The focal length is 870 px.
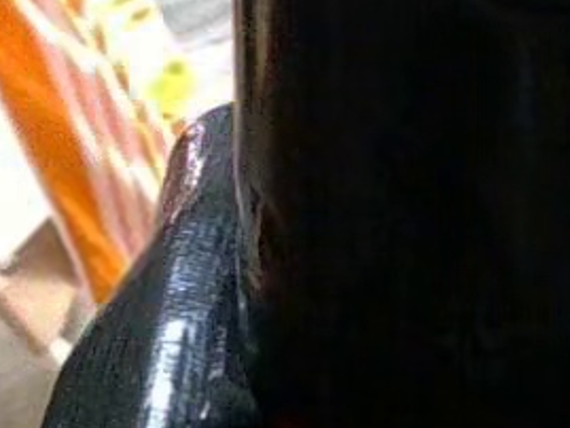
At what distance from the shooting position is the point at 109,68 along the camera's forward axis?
0.955 meters

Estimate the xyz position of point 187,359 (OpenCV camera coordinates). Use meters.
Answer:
(-0.007, 0.010, 0.060)

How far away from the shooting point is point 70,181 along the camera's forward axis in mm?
937

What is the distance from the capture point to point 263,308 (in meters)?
0.060

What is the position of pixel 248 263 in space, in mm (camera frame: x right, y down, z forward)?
(-2, 3, 60)

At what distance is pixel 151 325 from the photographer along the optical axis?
0.062 m

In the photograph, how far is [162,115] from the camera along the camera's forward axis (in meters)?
1.094

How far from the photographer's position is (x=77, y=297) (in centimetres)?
98.3

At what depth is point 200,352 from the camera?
0.061 meters

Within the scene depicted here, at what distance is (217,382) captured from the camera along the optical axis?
2.37 inches

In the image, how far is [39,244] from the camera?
0.962m
